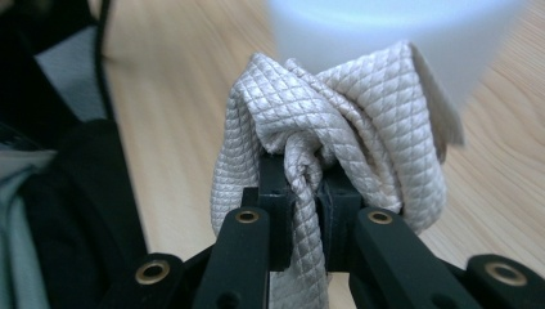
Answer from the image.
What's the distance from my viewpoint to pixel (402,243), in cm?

Looks like 6.1cm.

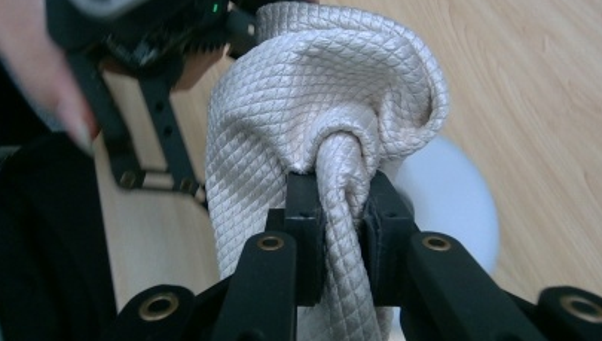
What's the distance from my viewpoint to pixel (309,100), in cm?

Looks like 9.1cm.

